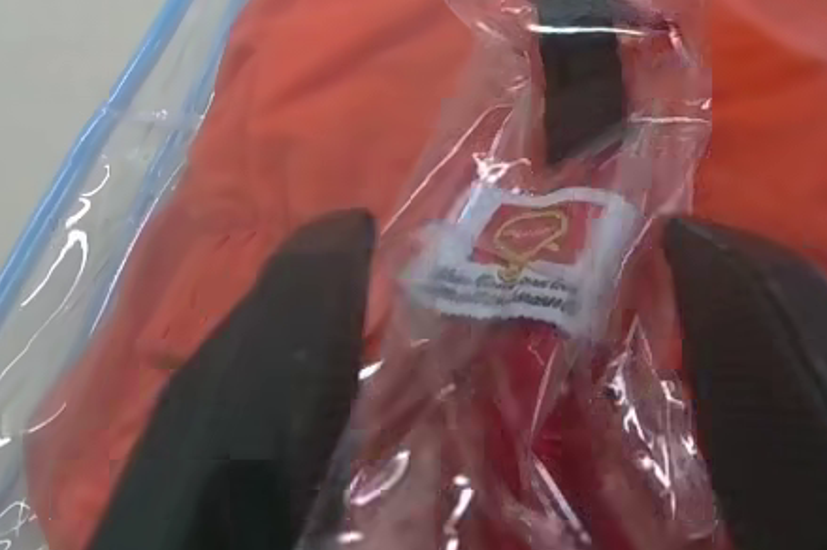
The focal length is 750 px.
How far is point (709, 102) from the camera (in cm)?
11.9
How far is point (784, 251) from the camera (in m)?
0.079
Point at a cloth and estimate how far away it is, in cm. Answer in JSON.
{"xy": [326, 29], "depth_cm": 15.4}
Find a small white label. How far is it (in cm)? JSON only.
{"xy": [518, 255], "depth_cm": 10.4}
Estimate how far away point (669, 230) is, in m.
0.088
